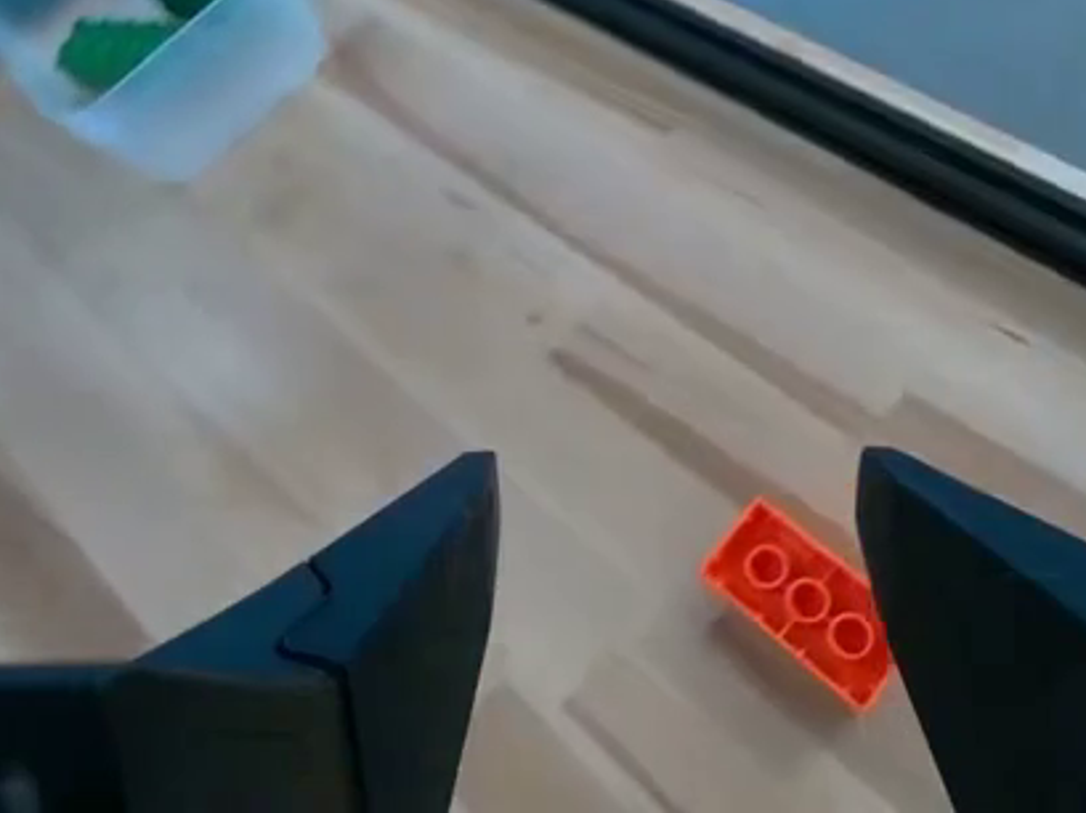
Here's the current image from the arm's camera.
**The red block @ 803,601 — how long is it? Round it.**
Roughly 6 centimeters at its longest.

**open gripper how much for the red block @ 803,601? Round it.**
Something like 3 centimeters.

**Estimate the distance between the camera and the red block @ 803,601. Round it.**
Maybe 27 centimeters.

